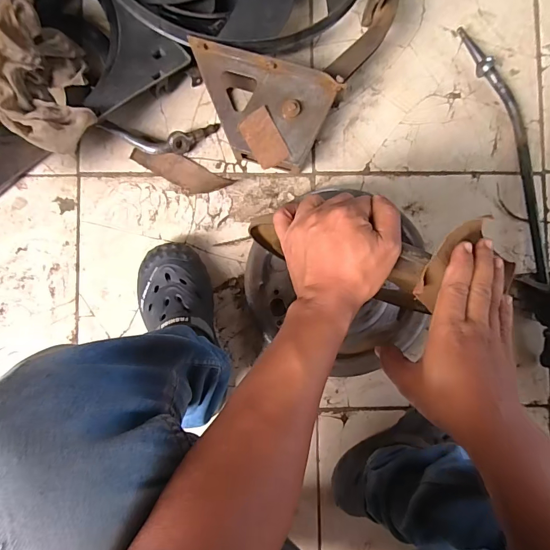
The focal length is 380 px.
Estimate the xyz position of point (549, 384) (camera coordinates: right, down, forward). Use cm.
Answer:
(46.6, 19.0, 65.0)

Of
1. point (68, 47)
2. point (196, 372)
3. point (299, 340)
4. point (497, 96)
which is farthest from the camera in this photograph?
point (497, 96)

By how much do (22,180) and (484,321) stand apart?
2.289 ft

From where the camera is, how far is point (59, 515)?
16.8cm

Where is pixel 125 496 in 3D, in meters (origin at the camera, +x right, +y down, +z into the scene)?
(-0.082, 0.121, 0.197)

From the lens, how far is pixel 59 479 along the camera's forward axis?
0.17m

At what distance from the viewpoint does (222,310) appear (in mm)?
638

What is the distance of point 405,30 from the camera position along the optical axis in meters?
0.70

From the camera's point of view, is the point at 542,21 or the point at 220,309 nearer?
the point at 220,309

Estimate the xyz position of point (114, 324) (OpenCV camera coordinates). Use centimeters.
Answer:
(-27.0, 8.5, 62.4)

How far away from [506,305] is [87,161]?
2.087ft

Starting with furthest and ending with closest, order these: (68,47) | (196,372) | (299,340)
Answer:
(68,47), (196,372), (299,340)

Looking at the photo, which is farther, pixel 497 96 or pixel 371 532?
pixel 497 96

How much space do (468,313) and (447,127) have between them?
0.49 meters

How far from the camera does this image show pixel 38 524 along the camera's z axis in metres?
0.16

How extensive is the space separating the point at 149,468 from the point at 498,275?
0.32 meters

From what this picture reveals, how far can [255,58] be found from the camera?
58.6 cm

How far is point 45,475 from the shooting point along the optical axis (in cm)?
17.1

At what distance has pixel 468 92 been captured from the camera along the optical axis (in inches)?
27.23

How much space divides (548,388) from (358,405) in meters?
0.33

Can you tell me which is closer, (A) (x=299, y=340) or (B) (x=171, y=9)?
(A) (x=299, y=340)

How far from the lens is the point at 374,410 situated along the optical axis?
0.63 metres

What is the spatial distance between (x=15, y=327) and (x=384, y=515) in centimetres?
63.0
